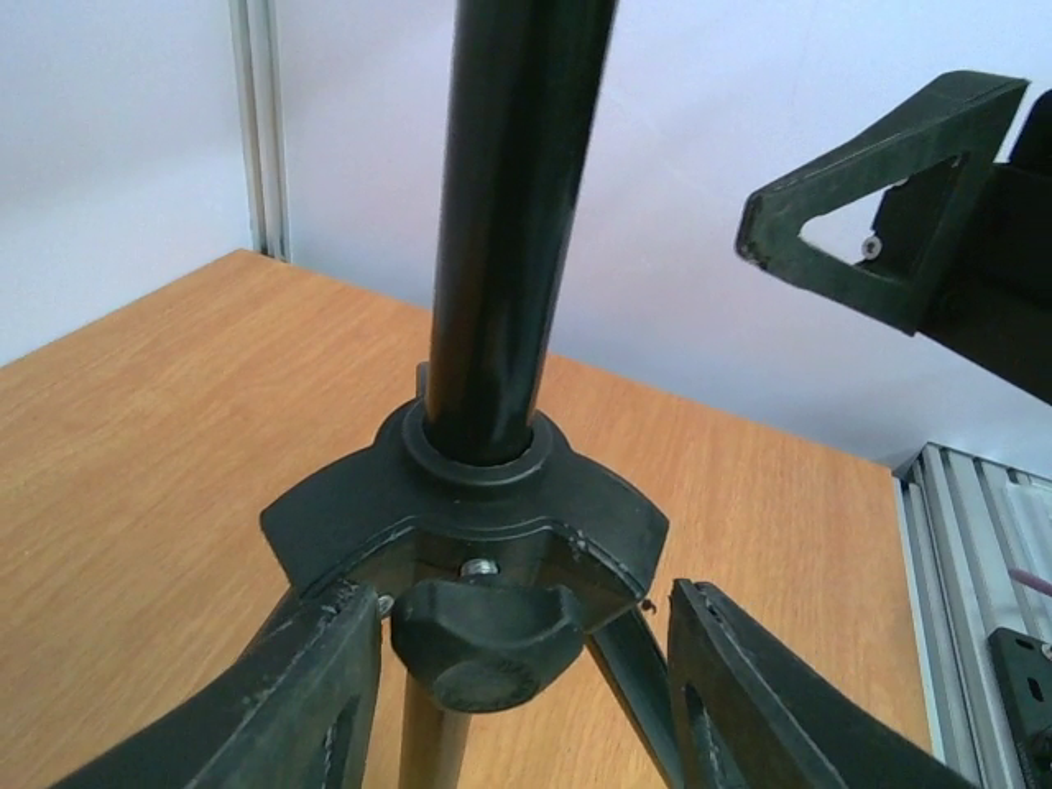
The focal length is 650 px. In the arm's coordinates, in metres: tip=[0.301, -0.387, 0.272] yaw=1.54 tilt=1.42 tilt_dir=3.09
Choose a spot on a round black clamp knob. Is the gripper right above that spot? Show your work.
Round black clamp knob: pixel (484, 641)
Going straight down, the gripper lands at: (525, 617)
Offset right in the image ≈ -0.006 m
Offset up in the image ≈ -0.008 m
Image right, in the arm's axes = (cos(yaw), sin(yaw)) = (cos(1.54), sin(1.54)) = (0.031, 1.000)
Image up, in the arm's axes = (-sin(yaw), cos(yaw)) = (-1.000, 0.031)
Move = offset right × image right + offset up × image up = -0.006 × (0.031, 1.000) + (-0.008) × (-1.000, 0.031) = (0.008, -0.006) m
Target = tip + move = (0.301, -0.387) + (0.008, -0.006) = (0.309, -0.393) m
Distance to move = √(0.008² + (-0.006)²) = 0.010 m
Lined up (within 0.02 m)? 0.010 < 0.02, so yes
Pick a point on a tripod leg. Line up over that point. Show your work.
Tripod leg: pixel (433, 732)
Going straight down, the gripper lands at: (525, 617)
Offset right in the image ≈ -0.012 m
Offset up in the image ≈ 0.029 m, ignoring height (the point only appears below the landing spot because of the viewpoint)
Image right, in the arm's axes = (cos(yaw), sin(yaw)) = (cos(1.54), sin(1.54)) = (0.031, 1.000)
Image up, in the arm's axes = (-sin(yaw), cos(yaw)) = (-1.000, 0.031)
Move = offset right × image right + offset up × image up = -0.012 × (0.031, 1.000) + 0.029 × (-1.000, 0.031) = (-0.029, -0.011) m
Target = tip + move = (0.301, -0.387) + (-0.029, -0.011) = (0.272, -0.398) m
Distance to move = √((-0.029)² + (-0.011)²) = 0.031 m
Lined up before moving (within 0.02 m)? 0.031 ≥ 0.02, so no
